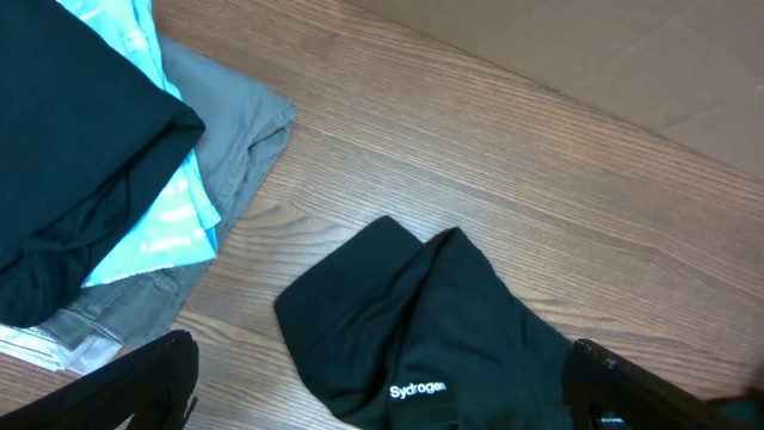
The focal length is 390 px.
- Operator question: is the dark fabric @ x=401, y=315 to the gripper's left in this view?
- Nope.
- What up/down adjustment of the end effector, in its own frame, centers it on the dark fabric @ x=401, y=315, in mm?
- 187 mm down.
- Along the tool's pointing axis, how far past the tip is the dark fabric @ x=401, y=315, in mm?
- ~233 mm.
